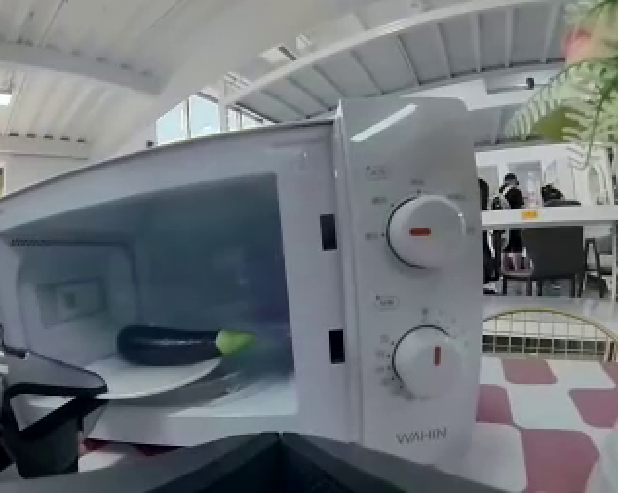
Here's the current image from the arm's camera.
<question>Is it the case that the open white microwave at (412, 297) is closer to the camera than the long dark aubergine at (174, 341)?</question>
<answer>Yes</answer>
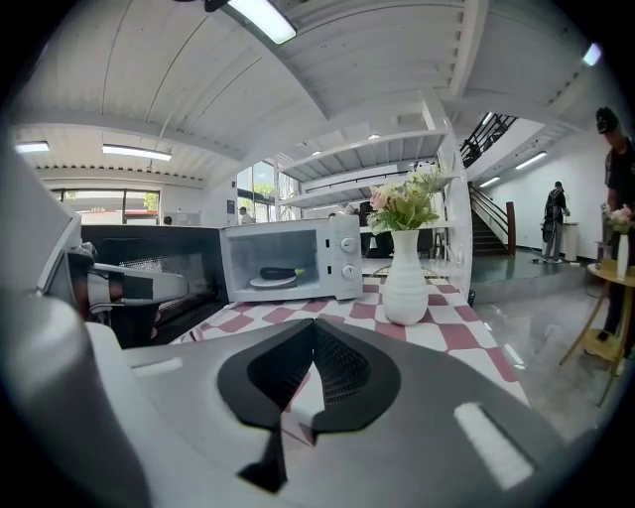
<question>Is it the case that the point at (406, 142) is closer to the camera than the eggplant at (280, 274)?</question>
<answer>No</answer>
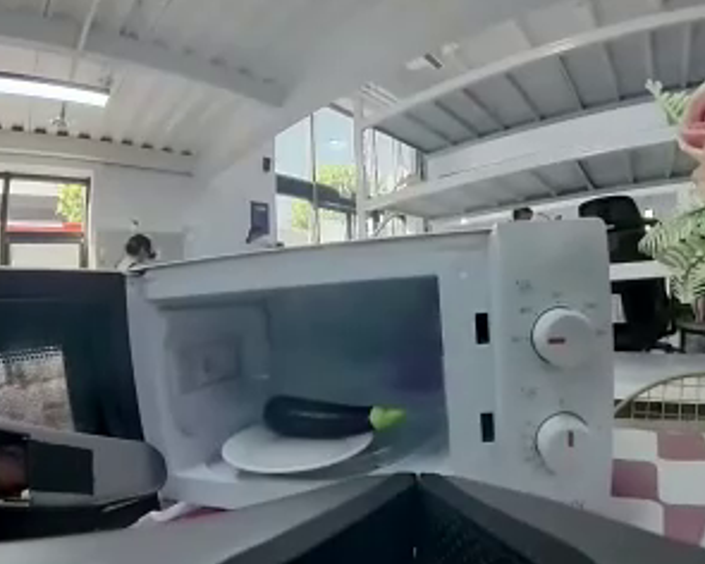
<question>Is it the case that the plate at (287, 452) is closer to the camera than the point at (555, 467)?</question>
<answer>No</answer>
